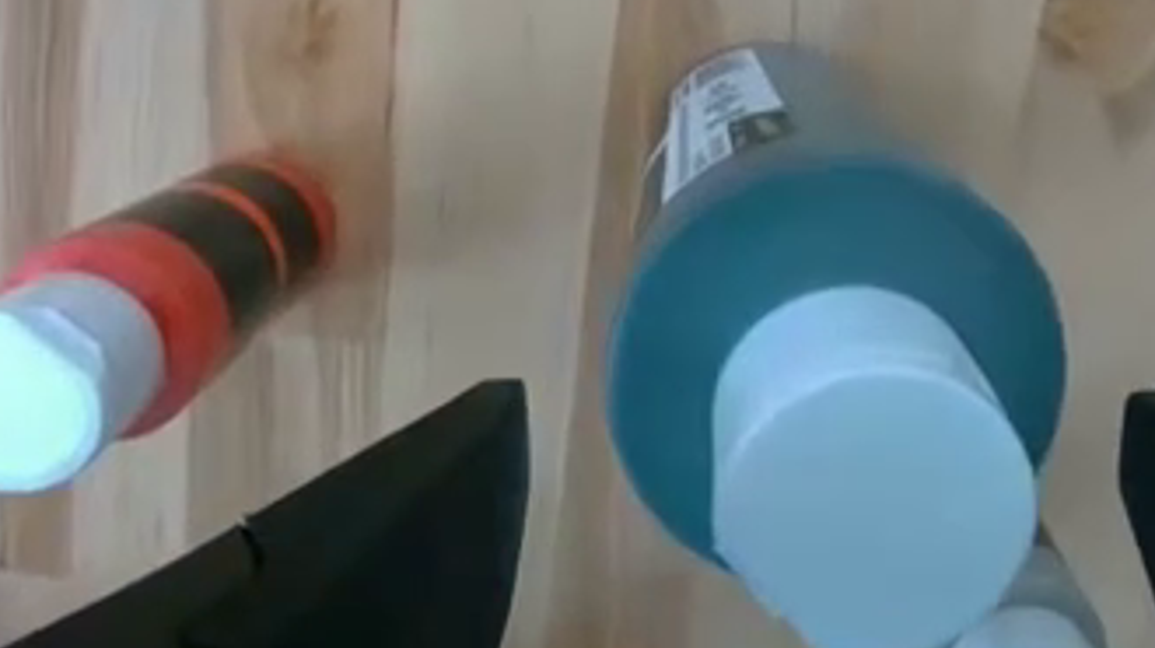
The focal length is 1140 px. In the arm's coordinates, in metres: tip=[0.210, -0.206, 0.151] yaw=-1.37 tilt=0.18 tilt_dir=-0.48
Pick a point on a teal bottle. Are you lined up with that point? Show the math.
Teal bottle: at (831, 366)
Where the gripper would land: (832, 431)
Gap right in the picture ≈ -0.001 m
Gap up in the picture ≈ 0.009 m
Picture right, in the arm's axes = (cos(yaw), sin(yaw)) = (cos(-1.37), sin(-1.37)) = (0.199, -0.980)
Picture up, in the arm's axes = (-sin(yaw), cos(yaw)) = (0.980, 0.199)
Move = gap right · picture right + gap up · picture up = -0.001 · (0.199, -0.980) + 0.009 · (0.980, 0.199) = (0.009, 0.003) m
New position = tip + move = (0.210, -0.206) + (0.009, 0.003) = (0.219, -0.203) m
Length of the move = √(0.009² + 0.003²) = 0.009 m
Lined up (within 0.02 m)? 0.009 < 0.02, so yes
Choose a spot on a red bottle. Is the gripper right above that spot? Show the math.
Red bottle: at (124, 309)
Where the gripper would land: (832, 431)
Gap right in the picture ≈ -0.093 m
Gap up in the picture ≈ -0.004 m
Picture right, in the arm's axes = (cos(yaw), sin(yaw)) = (cos(-1.37), sin(-1.37)) = (0.199, -0.980)
Picture up, in the arm's axes = (-sin(yaw), cos(yaw)) = (0.980, 0.199)
Move = gap right · picture right + gap up · picture up = -0.093 · (0.199, -0.980) + (-0.004) · (0.980, 0.199) = (-0.022, 0.090) m
New position = tip + move = (0.210, -0.206) + (-0.022, 0.090) = (0.188, -0.116) m
Length of the move = √((-0.022)² + 0.090²) = 0.093 m
Lined up (within 0.02 m)? 0.093 ≥ 0.02, so no
